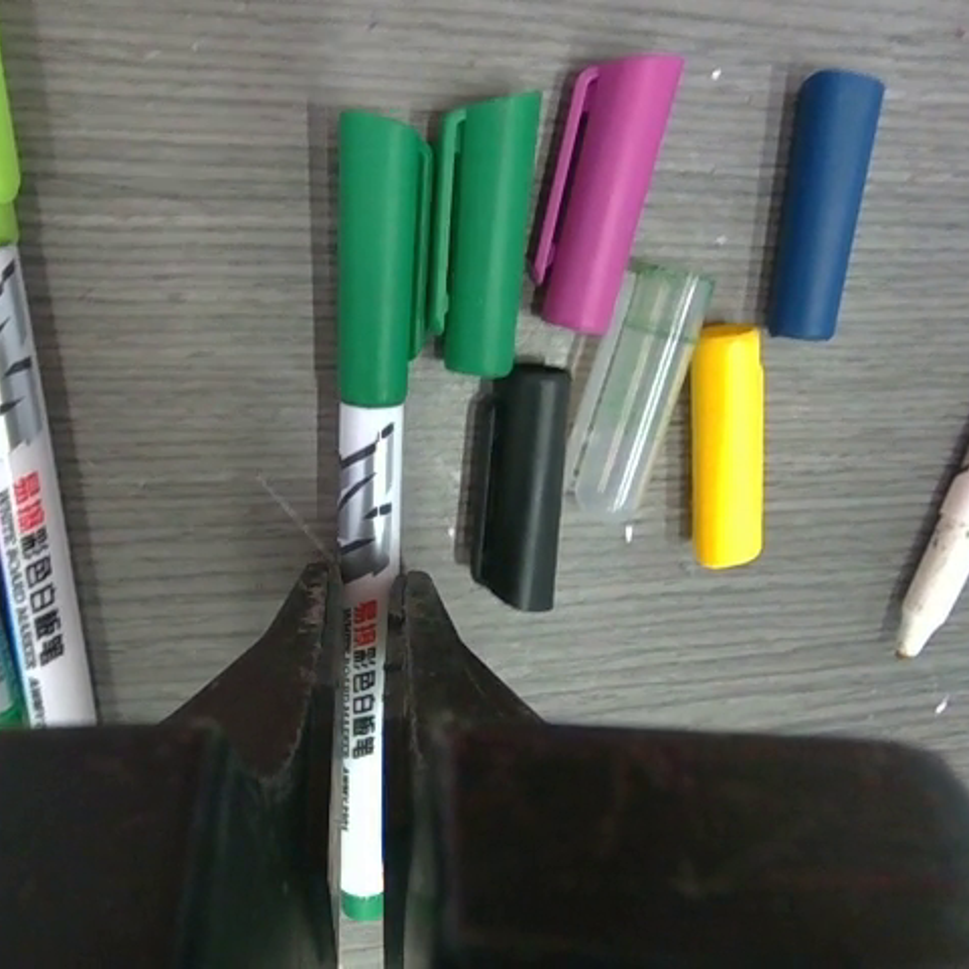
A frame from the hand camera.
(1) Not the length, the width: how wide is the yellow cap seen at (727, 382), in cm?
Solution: 1.2cm
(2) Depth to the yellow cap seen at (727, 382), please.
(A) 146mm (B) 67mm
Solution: (A) 146mm
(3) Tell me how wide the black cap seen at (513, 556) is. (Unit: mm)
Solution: 13mm
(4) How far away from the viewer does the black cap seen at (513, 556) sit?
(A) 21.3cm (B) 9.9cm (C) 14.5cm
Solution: (C) 14.5cm
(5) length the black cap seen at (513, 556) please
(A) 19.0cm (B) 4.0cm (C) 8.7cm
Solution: (B) 4.0cm
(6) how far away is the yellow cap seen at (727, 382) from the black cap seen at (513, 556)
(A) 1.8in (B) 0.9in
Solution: (A) 1.8in
